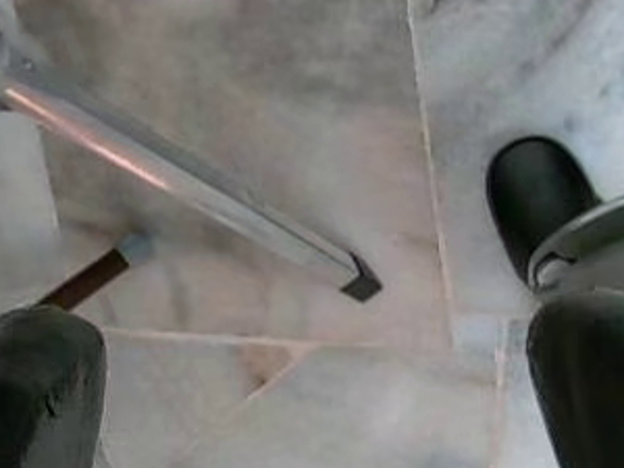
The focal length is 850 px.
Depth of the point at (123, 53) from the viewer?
approx. 27.1 inches
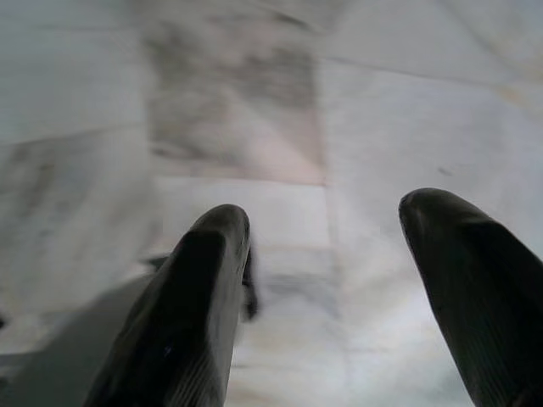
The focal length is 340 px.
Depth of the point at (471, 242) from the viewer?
approx. 2.7 inches
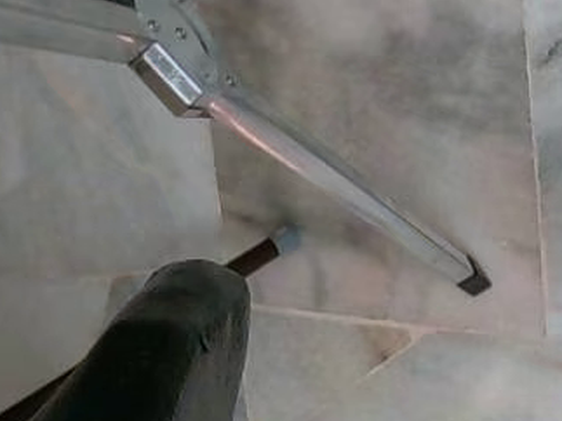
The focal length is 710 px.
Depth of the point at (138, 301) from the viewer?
approx. 3.4 inches
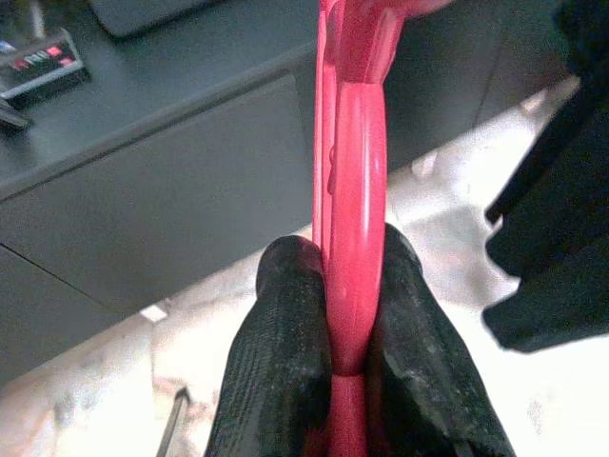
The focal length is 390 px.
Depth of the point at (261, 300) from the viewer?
approx. 2.8 inches
